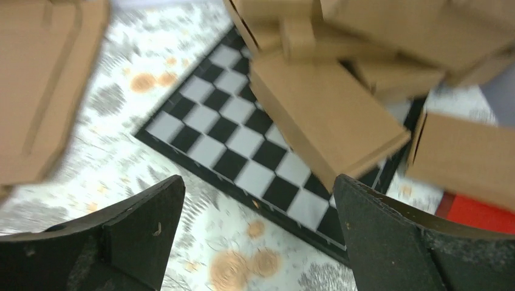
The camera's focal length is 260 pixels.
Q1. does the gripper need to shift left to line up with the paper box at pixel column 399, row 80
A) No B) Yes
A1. A)

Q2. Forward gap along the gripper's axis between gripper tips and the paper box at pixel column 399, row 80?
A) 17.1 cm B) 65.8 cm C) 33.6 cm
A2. A)

